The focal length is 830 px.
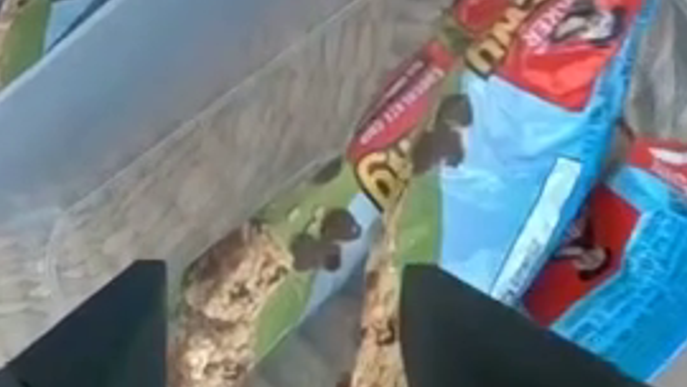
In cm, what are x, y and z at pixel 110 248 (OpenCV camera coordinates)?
(-6.5, 1.5, 22.5)

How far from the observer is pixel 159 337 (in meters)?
0.091

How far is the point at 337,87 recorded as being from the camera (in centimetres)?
20.3

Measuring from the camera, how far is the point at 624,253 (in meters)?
0.158

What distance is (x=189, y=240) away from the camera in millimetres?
218

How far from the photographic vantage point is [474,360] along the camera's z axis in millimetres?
85

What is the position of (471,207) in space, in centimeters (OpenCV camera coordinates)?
(2.2, 0.2, 15.2)

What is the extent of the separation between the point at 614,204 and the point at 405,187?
0.037 metres

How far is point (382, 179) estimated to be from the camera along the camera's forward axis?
0.159 metres

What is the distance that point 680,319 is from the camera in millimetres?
160

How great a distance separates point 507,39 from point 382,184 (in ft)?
0.112

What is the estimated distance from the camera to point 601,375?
0.254 feet

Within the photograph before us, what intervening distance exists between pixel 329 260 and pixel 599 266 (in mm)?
49

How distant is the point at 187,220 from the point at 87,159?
31 millimetres

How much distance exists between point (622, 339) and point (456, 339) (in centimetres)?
7.9

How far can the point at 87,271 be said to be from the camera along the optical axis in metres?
0.227

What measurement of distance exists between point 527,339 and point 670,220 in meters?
0.083

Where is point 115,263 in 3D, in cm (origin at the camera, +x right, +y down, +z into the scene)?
(-6.3, 1.9, 22.5)
